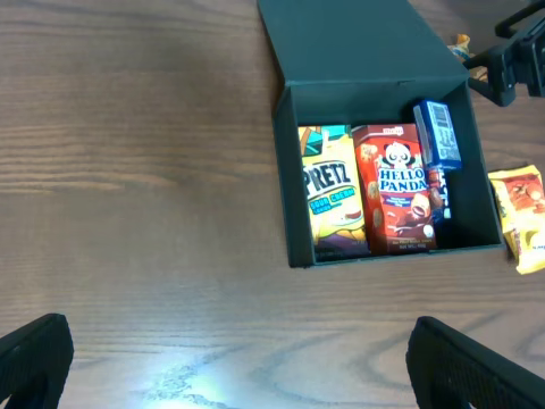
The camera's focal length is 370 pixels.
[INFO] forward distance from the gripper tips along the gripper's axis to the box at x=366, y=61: 0.353 meters.
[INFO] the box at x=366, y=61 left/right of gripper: Right.
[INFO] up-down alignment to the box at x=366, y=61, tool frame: Up 0.036 meters.
